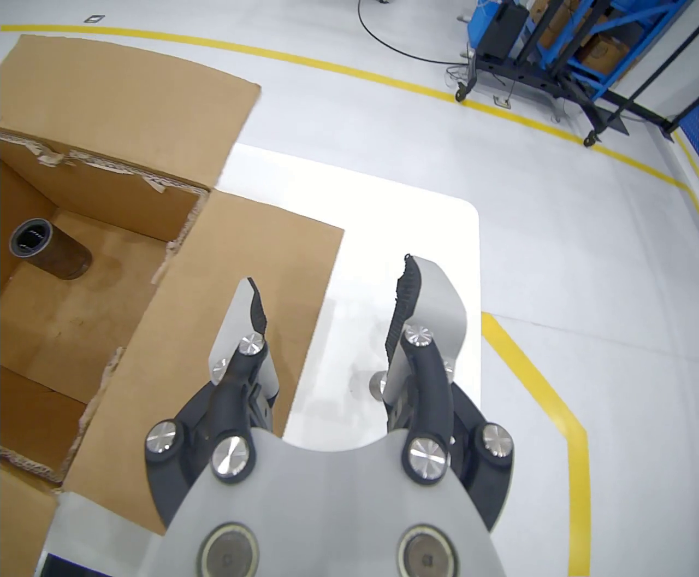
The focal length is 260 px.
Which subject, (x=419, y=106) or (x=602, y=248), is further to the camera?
(x=419, y=106)

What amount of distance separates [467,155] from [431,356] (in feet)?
5.69

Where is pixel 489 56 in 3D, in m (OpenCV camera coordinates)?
(0.986, -1.481, 1.605)

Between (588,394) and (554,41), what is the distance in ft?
7.32

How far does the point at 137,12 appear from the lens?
5.242 ft

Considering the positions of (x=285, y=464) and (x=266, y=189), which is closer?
(x=285, y=464)

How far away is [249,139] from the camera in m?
1.29

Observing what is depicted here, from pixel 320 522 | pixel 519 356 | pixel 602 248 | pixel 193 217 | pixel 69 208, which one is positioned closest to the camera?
pixel 320 522

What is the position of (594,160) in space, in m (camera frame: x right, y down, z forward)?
(1.787, -0.829, 1.671)

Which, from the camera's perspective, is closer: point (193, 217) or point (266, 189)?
point (193, 217)

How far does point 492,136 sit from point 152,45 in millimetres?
2195

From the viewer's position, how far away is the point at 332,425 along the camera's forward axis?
313 mm

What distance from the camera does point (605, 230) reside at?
55.41 inches

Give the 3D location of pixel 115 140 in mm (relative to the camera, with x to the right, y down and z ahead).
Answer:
(-203, -125, 220)

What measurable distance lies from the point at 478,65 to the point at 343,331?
2.14 m

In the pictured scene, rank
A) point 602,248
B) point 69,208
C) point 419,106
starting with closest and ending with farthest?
point 69,208, point 602,248, point 419,106

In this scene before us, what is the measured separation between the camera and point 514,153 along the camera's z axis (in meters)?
1.55

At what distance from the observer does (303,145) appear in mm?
1324

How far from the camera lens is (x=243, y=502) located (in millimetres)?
51

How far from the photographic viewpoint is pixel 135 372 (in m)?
0.17

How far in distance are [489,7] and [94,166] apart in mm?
2331

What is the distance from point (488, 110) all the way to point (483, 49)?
38.1 cm

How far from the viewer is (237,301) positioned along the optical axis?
10.5 centimetres
